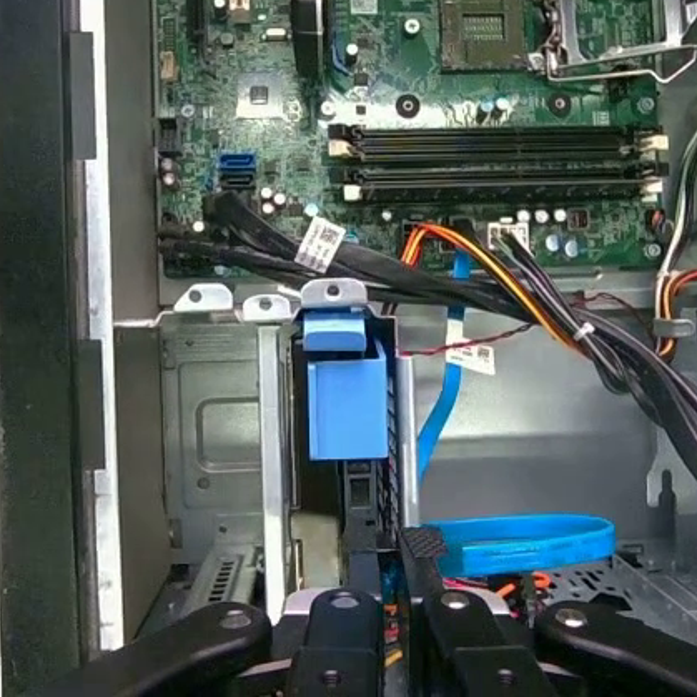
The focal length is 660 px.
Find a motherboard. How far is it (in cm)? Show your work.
Location: (355, 77)
Edge pixels: (157, 84), (656, 84)
Size in pixels = 656 − 157 = 499 px
Real size ≈ 24.2 cm
Distance from the camera = focal length × real size ÷ size in pixels = 660 × 24.2 ÷ 499 = 32.0 cm
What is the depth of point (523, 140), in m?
0.314
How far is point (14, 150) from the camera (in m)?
0.155
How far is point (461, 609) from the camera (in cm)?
11.2
